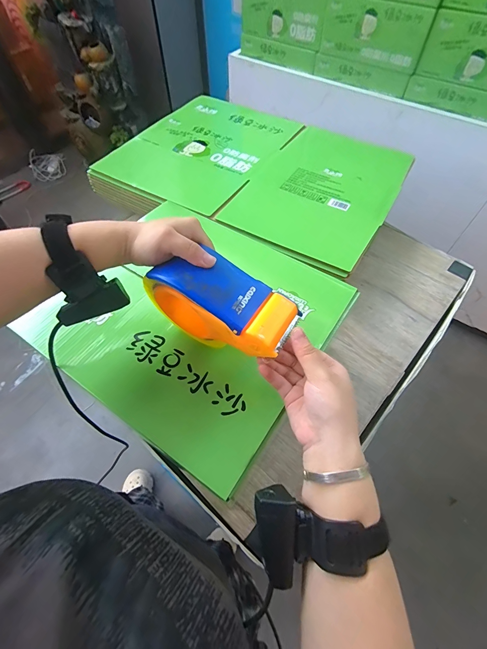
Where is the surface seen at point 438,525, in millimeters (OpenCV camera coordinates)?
(748, 770, 1174)

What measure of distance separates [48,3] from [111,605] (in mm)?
2957

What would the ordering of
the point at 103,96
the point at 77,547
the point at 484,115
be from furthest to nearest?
the point at 103,96
the point at 484,115
the point at 77,547

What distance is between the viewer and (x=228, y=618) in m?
0.239

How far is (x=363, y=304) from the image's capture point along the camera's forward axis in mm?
626

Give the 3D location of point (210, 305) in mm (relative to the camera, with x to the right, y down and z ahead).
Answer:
(-31, -18, 285)

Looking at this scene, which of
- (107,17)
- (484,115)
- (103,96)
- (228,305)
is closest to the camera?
(228,305)

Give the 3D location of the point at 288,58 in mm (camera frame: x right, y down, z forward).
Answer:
(184, -1101, 1270)

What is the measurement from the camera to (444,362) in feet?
4.438

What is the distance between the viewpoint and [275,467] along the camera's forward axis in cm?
45.9

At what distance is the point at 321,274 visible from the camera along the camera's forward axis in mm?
455

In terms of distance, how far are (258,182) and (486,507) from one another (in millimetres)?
1429

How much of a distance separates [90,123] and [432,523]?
9.690ft

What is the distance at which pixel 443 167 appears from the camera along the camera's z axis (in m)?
1.191

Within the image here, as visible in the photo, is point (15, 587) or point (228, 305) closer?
point (15, 587)

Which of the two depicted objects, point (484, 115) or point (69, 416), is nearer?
point (484, 115)

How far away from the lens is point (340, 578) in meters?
0.231

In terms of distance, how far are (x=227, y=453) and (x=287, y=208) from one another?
535 millimetres

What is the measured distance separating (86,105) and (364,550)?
105.63 inches

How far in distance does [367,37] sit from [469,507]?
5.801 feet

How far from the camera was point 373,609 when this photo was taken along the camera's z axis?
8.71 inches

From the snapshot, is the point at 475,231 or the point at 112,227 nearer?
the point at 112,227

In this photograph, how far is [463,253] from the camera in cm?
132.2
